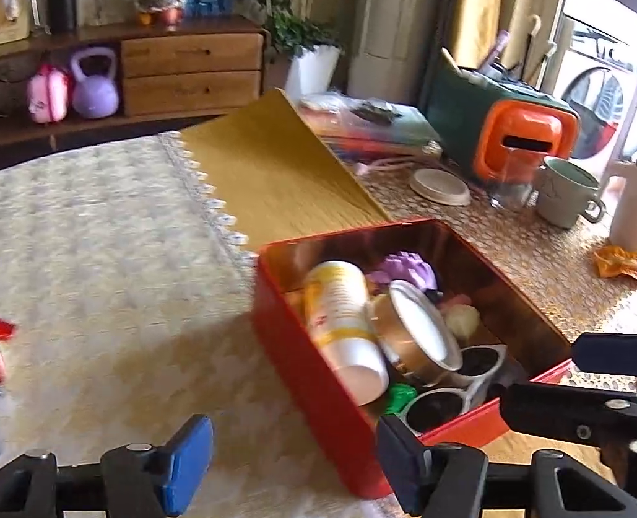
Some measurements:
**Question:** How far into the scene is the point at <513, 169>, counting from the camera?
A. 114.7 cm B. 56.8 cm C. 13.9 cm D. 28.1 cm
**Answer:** B

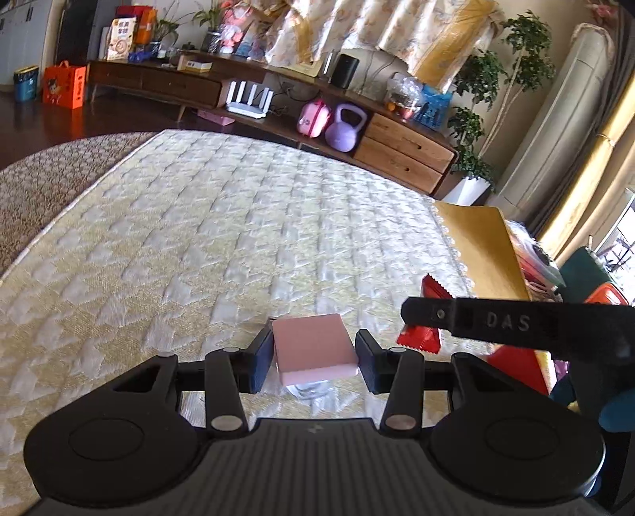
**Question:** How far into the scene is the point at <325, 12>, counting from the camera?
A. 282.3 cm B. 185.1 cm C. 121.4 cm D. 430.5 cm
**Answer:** C

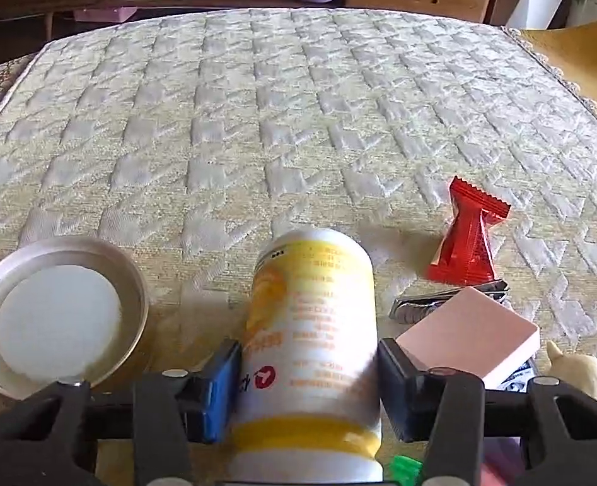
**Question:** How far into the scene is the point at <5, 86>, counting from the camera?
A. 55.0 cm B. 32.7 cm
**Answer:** B

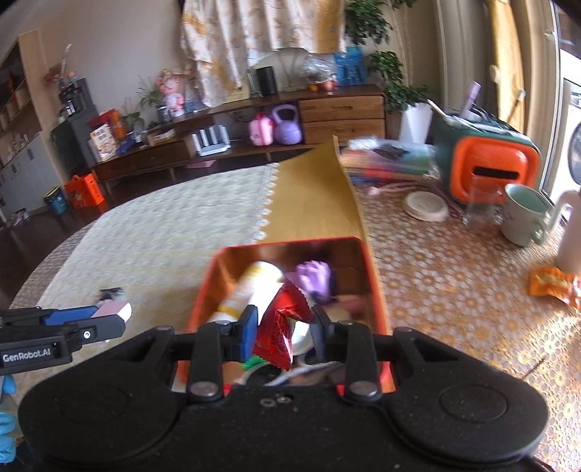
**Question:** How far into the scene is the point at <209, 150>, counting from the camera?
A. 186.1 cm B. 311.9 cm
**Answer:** A

